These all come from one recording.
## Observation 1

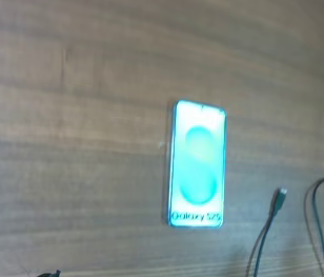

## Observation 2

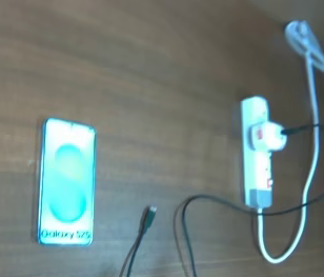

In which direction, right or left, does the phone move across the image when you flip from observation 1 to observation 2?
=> left
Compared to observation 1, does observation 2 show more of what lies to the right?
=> yes
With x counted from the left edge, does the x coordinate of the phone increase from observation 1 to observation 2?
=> no
